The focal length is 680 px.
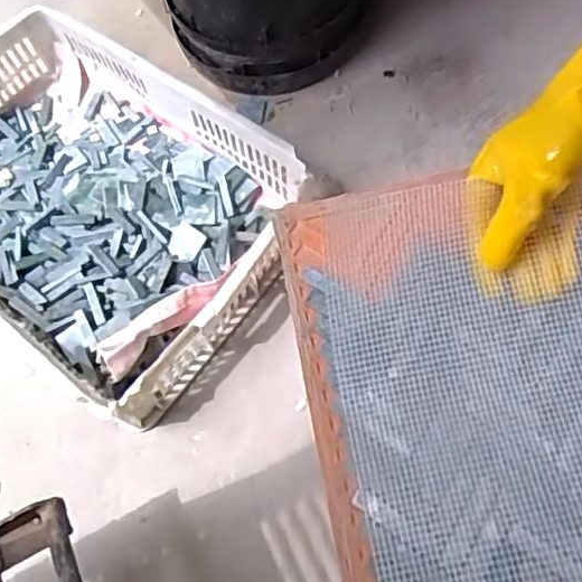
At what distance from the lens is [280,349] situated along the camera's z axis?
37.79 inches

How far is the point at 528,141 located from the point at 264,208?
23.25 inches

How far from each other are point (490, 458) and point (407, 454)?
55 mm

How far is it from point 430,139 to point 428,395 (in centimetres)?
64.3

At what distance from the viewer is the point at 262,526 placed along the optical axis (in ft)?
2.931

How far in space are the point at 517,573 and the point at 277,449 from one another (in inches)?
19.18

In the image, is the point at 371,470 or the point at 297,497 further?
the point at 297,497

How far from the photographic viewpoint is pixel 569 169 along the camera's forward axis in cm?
43.3

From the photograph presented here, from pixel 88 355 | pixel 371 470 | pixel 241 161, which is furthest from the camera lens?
pixel 241 161

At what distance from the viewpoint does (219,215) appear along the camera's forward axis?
3.139 ft

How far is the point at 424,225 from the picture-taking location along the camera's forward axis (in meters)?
0.538

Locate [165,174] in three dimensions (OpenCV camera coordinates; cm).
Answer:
(-18.5, -17.4, 97.1)

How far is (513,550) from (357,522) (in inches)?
3.92

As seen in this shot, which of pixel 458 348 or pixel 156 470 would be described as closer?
pixel 458 348

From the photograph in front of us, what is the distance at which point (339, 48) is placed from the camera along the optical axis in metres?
1.045

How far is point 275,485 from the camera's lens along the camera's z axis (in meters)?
0.905

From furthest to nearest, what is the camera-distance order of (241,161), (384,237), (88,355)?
(241,161) > (88,355) > (384,237)

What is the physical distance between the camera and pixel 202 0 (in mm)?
905

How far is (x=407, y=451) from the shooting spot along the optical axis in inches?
19.16

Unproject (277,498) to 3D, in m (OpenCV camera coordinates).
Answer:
(-0.019, 0.256, 0.901)

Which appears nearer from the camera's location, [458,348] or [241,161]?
[458,348]

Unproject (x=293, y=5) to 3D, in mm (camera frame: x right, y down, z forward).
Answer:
(4, -416, 932)

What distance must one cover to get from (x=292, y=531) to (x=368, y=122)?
60.1 cm
